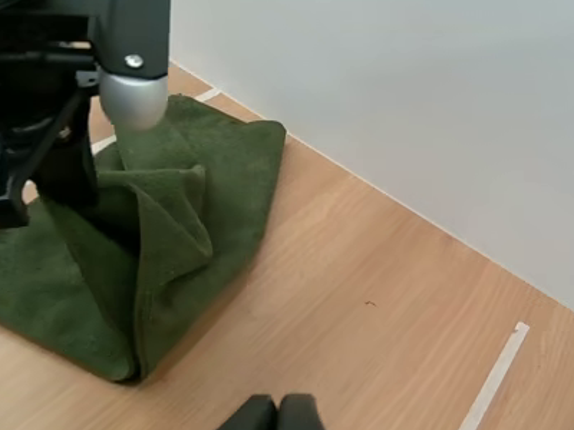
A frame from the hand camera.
The distance between the camera and the surface at (567,217) comes out to 50 centimetres.
The surface at (425,53) is at a depth of 52 centimetres.
As for the surface at (322,58) and the surface at (538,80), the farther away is the surface at (322,58).
The range from the camera to the surface at (405,179) is 60 centimetres.
The estimated depth of the surface at (279,331) from the camera is 46 centimetres.
The distance between the lens and the surface at (346,132) is 62 centimetres.
The 3D distance between the surface at (567,217) and the surface at (405,179) comes to 17 centimetres.
